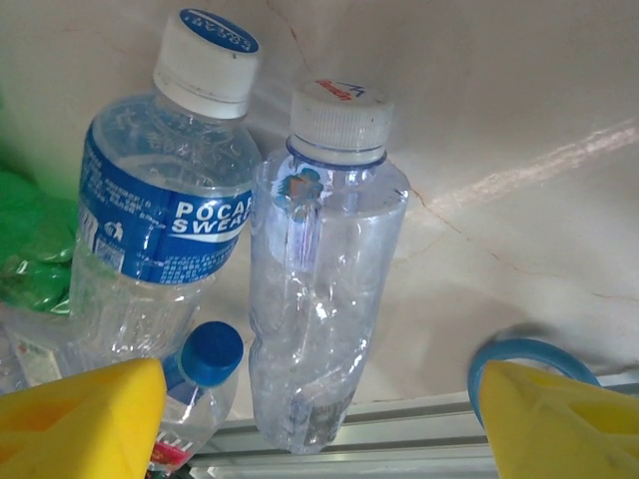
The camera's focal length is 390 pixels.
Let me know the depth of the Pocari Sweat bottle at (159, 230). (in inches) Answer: From the viewpoint of this photo, the Pocari Sweat bottle at (159, 230) is 5.2 inches away.
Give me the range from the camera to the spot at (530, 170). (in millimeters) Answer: The spot at (530, 170) is at a depth of 143 millimeters.
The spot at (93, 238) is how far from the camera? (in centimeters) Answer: Looking through the camera, the spot at (93, 238) is about 14.2 centimeters away.
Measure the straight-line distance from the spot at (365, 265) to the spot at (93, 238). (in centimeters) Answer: Going straight from the spot at (365, 265) to the spot at (93, 238) covers 9.9 centimeters.
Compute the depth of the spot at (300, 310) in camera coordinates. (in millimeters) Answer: The spot at (300, 310) lies at roughly 152 millimeters from the camera.
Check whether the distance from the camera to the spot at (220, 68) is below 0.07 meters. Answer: no
